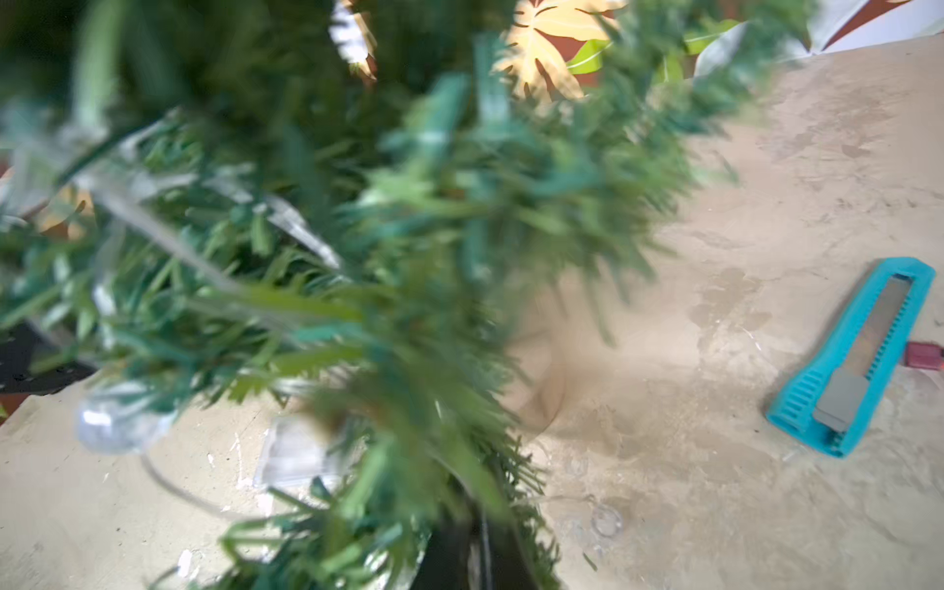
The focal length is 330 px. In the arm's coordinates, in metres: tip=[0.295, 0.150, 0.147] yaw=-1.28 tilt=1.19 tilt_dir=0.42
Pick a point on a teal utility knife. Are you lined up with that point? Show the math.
Teal utility knife: pixel (854, 357)
Spot straight below the gripper: (543, 544)
Error right in the picture ≈ 0.193 m
Error up in the picture ≈ 0.078 m
Picture right, in the arm's axes = (cos(yaw), sin(yaw)) = (cos(-1.28), sin(-1.28)) = (0.287, -0.958)
Picture up, in the arm's axes = (-sin(yaw), cos(yaw)) = (0.958, 0.287)
Move = error right × picture right + error up × picture up = 0.193 × (0.287, -0.958) + 0.078 × (0.958, 0.287) = (0.130, -0.163) m
Goal = tip + move = (0.295, 0.150) + (0.130, -0.163) = (0.425, -0.013) m
Distance to move = √(0.130² + (-0.163)²) = 0.208 m
Lined up (within 0.02 m)? 0.208 ≥ 0.02, so no
